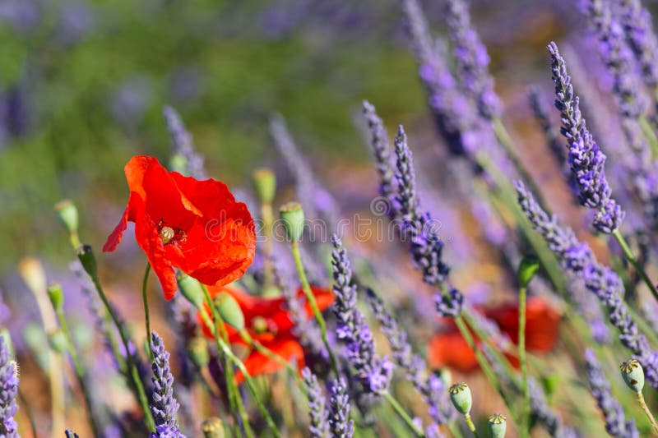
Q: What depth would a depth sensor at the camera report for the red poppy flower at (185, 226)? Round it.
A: about 43 centimetres
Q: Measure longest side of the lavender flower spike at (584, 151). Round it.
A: about 7 centimetres
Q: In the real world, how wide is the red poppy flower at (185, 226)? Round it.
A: about 5 centimetres
